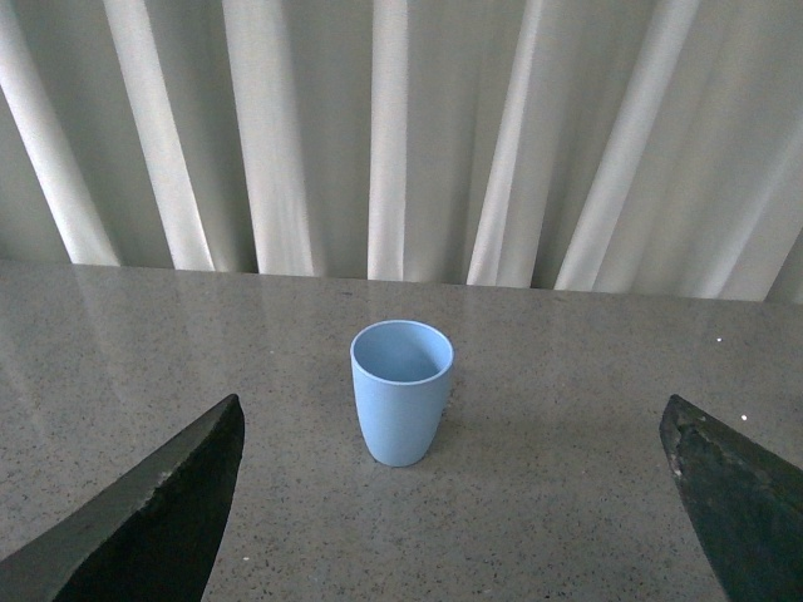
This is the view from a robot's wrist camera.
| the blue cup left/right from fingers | Left 0.6 centimetres. |
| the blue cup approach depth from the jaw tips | 27.2 centimetres. |
